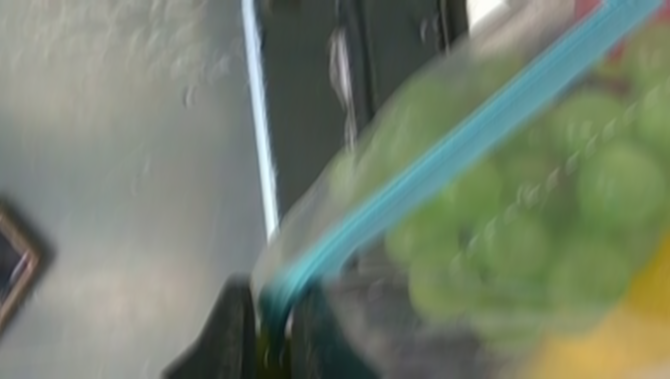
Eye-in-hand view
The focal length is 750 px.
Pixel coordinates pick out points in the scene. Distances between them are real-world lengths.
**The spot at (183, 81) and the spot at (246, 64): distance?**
Approx. 5.1 cm.

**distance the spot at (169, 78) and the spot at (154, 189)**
Approx. 8.0 cm.

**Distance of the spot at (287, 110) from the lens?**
Approx. 48.4 cm.

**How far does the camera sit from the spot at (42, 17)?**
Approx. 56.3 cm.

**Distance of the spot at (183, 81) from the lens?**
Approx. 51.5 cm.

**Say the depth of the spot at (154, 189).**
Approx. 52.5 cm.

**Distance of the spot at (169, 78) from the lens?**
Approx. 52.0 cm.

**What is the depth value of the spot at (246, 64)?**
Approx. 49.7 cm.

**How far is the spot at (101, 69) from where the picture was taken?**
Approx. 54.1 cm.

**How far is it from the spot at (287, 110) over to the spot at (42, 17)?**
Approx. 22.7 cm.

